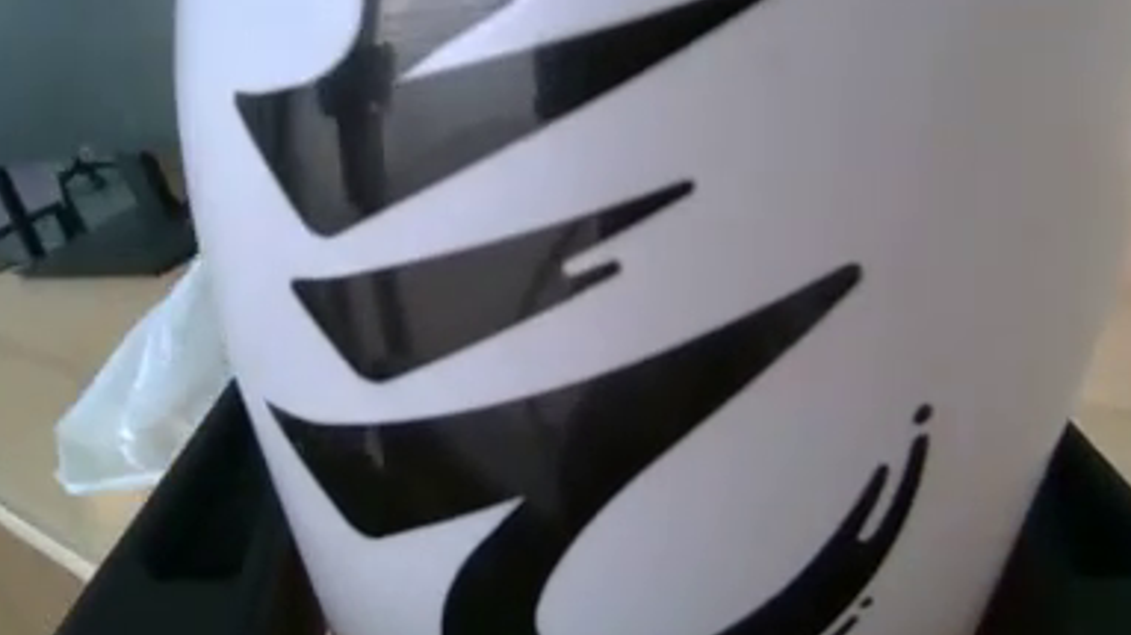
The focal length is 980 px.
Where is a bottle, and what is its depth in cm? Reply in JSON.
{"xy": [662, 75], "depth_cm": 5.3}
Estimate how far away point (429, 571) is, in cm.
7.1
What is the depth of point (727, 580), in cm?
6.8
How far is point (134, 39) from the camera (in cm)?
96.0
